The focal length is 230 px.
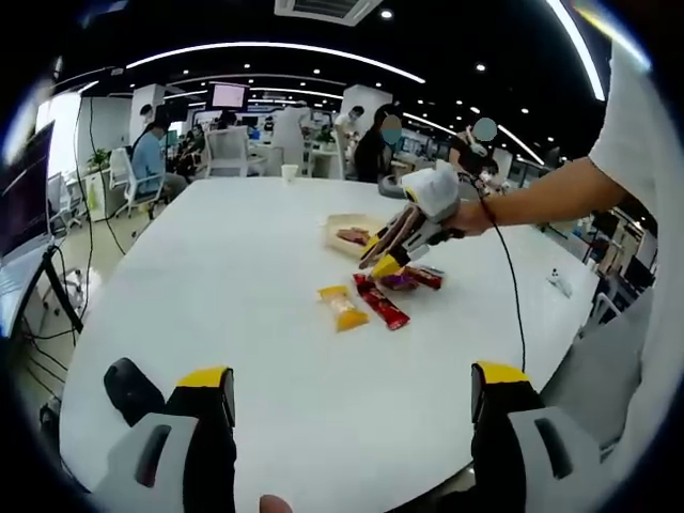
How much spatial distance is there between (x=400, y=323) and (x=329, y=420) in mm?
176

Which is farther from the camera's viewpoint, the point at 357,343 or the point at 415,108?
the point at 415,108

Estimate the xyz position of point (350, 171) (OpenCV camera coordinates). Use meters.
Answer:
(0.008, -0.605, 1.432)

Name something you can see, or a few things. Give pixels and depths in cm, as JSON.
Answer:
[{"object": "white table", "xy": [215, 290], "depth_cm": 31.3}, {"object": "long red bar", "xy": [384, 305], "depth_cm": 33.9}, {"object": "tray-like container", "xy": [347, 231], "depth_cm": 54.2}, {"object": "yellow packet", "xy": [342, 308], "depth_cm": 31.3}]

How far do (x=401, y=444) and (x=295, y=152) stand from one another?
2.457 m

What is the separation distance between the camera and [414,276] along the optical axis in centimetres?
43.7

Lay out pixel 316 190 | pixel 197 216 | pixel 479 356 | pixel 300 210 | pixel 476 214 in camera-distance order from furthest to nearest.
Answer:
pixel 316 190 > pixel 300 210 > pixel 197 216 > pixel 476 214 > pixel 479 356

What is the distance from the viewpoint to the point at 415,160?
4.670 m

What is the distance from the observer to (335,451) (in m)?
0.159

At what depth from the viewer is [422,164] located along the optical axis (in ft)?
15.026

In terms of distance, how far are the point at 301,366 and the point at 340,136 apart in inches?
53.39

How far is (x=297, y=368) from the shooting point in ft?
0.776

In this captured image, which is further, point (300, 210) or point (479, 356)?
point (300, 210)

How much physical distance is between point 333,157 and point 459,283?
8.600 feet

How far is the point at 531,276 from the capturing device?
56.9 cm

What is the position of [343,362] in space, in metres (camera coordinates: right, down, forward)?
(-0.006, 0.121, 0.254)

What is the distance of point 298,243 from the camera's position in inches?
19.21

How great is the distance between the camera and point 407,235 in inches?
13.79
